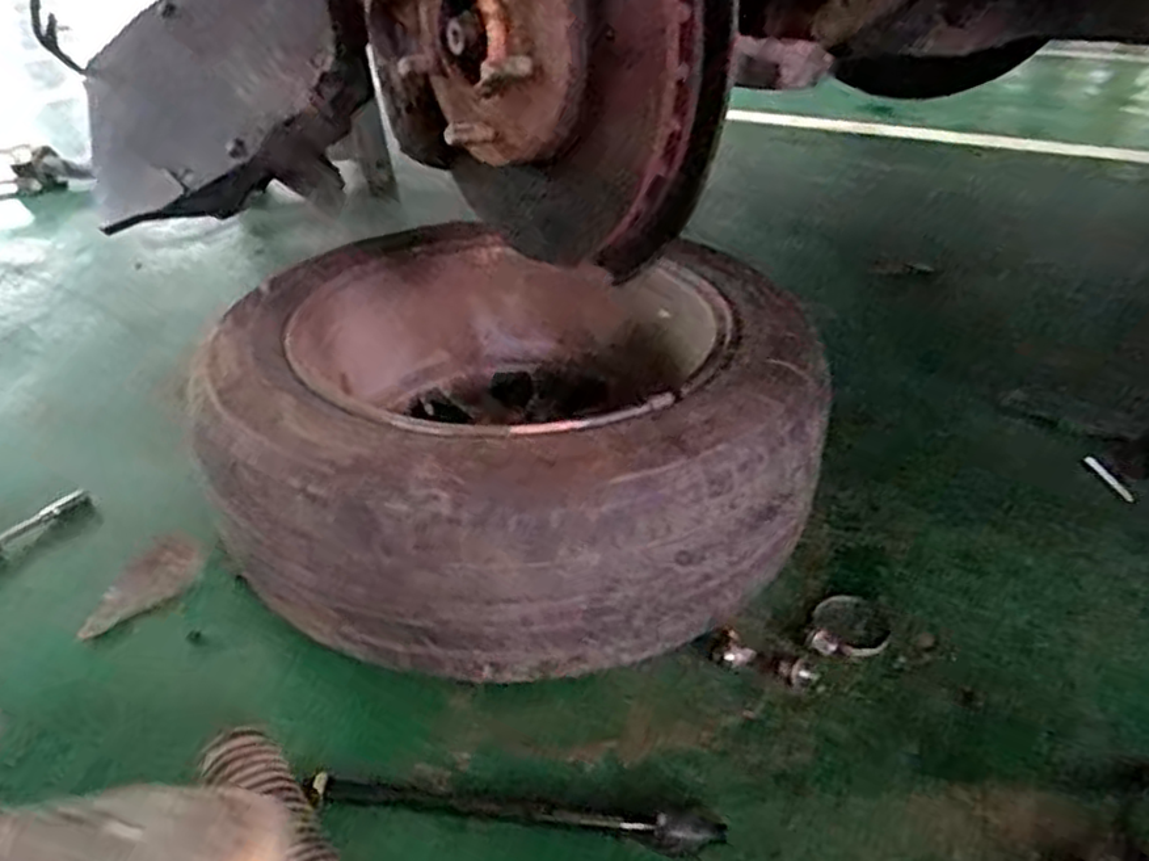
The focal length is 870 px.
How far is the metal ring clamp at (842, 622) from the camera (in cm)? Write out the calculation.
Endpoints: (805, 630), (891, 630)
True size ≈ 7.6 cm
Apparent size = 891 - 805 = 86 px
Depth = focal length * true size / apparent size = 870 * 7.6 / 86 = 76.9 cm
